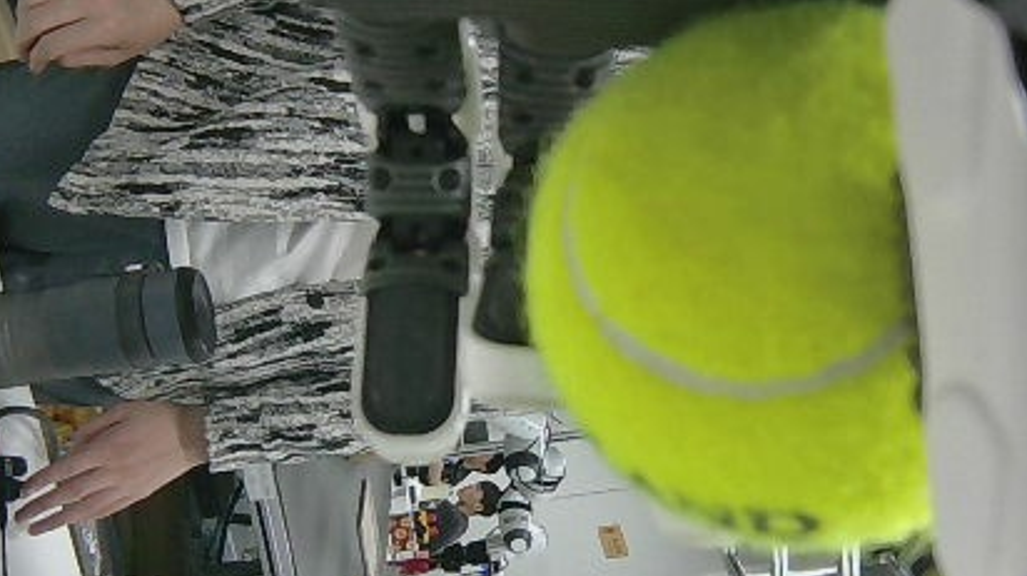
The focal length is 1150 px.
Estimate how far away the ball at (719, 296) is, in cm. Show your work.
Real span ≈ 4.6 cm
Opposite edges: (692, 29), (744, 543)
Span in pixels = √((744 - 692)² + (543 - 29)²) = 517 px
Depth = focal length × real span / span in pixels = 1150 × 4.6 / 517 = 10.2 cm
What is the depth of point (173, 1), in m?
1.076
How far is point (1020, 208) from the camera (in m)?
0.073
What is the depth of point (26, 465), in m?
1.121
